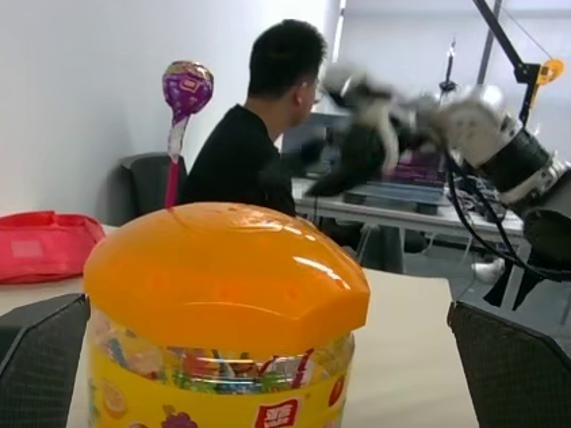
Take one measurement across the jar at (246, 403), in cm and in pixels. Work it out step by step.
Physical size ~ 12.0 cm
Opposite edges: (89, 403), (344, 403)
Apparent size = 344 - 89 = 255 px
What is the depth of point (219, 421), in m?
0.218
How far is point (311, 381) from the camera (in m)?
0.228
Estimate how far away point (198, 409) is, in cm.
21.7
